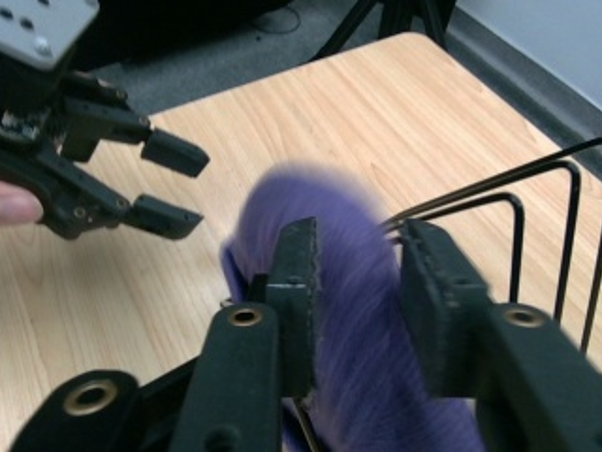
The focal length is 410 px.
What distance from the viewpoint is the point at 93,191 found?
215 millimetres

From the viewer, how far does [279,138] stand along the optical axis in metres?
0.398

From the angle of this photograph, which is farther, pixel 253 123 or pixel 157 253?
pixel 253 123

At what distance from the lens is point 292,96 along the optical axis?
43.1cm

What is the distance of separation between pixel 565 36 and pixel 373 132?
1194mm

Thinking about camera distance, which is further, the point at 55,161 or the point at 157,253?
the point at 157,253

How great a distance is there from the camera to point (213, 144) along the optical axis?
394mm

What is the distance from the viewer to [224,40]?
1.553 m

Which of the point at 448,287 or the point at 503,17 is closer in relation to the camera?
the point at 448,287

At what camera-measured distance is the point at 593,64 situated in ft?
3.815

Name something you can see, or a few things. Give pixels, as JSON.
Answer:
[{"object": "blurred hat", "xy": [303, 206]}]

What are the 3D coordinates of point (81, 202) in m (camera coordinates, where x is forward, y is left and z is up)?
(0.213, 0.111, 0.012)

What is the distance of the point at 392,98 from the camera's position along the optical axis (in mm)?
431

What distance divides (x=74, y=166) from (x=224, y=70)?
1.356m

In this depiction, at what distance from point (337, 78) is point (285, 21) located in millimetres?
1342

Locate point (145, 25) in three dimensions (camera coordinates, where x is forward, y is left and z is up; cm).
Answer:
(138.1, 51.4, 66.6)

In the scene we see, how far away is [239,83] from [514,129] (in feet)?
3.831

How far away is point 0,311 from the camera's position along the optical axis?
30.1 cm
